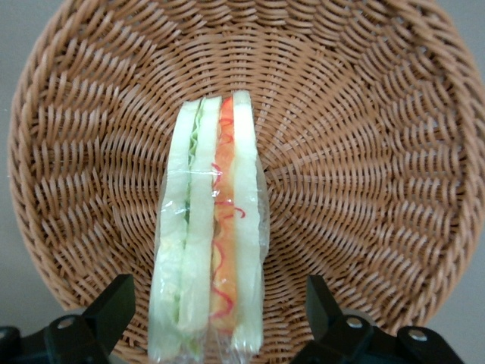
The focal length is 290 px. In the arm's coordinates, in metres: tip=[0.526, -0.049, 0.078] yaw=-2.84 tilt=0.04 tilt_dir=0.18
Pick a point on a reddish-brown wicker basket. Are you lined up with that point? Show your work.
Reddish-brown wicker basket: at (364, 151)
Going straight down, the gripper lands at: (222, 280)
Error right in the picture ~ 0.095 m
Error up in the picture ~ 0.068 m
Picture right, in the arm's axes = (cos(yaw), sin(yaw)) = (cos(-2.84), sin(-2.84)) = (-0.955, -0.297)
Picture up, in the arm's axes = (-sin(yaw), cos(yaw)) = (0.297, -0.955)
Move = error right * picture right + error up * picture up = 0.095 * (-0.955, -0.297) + 0.068 * (0.297, -0.955) = (-0.071, -0.093) m
Target = tip + move = (0.526, -0.049) + (-0.071, -0.093) = (0.455, -0.142) m
Length of the move = sqrt((-0.071)**2 + (-0.093)**2) = 0.117 m
Lined up (within 0.02 m)? 0.117 >= 0.02, so no
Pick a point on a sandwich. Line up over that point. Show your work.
Sandwich: at (210, 234)
Going straight down, the gripper lands at: (222, 280)
Error right in the picture ~ -0.002 m
Error up in the picture ~ 0.033 m
Picture right, in the arm's axes = (cos(yaw), sin(yaw)) = (cos(-2.84), sin(-2.84)) = (-0.955, -0.297)
Picture up, in the arm's axes = (-sin(yaw), cos(yaw)) = (0.297, -0.955)
Move = error right * picture right + error up * picture up = -0.002 * (-0.955, -0.297) + 0.033 * (0.297, -0.955) = (0.012, -0.031) m
Target = tip + move = (0.526, -0.049) + (0.012, -0.031) = (0.538, -0.080) m
Length of the move = sqrt(0.012**2 + (-0.031)**2) = 0.033 m
Lined up before moving (within 0.02 m)? 0.033 >= 0.02, so no
